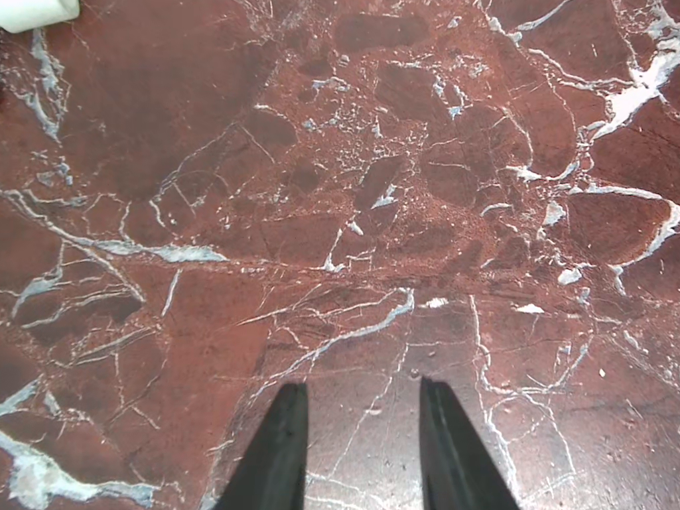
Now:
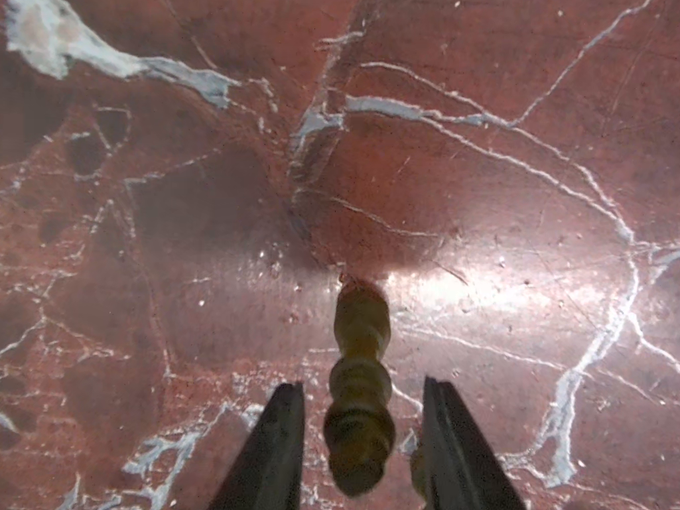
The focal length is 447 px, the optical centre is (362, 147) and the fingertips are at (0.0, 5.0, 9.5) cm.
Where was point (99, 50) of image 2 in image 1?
[70, 485]
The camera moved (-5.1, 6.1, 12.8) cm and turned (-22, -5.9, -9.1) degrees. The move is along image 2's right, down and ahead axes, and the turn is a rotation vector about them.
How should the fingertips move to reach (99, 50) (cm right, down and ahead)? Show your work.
In image 1: (70, 485)
Lens distortion: small, but non-square pixels can throw off triangulation
Estimated depth ≈ 12.6 cm
Right of the camera = (x − centre x) × depth / focal length = (99 − 362) × 12.6 / 447 = -7.4 cm
Down from the camera = (y − centre y) × depth / focal length = (50 − 147) × 12.6 / 447 = -2.7 cm
From the fingertips = (right, down, depth) − fingertips = (-7.4, -2.7, 12.6) − (0.0, 5.0, 9.5) = (-7.4, -7.7, 3.1) cm
Between the fingers? no
